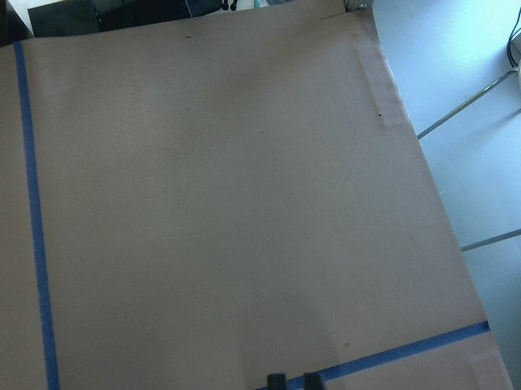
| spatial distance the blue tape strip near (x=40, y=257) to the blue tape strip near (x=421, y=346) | 37.0 centimeters |
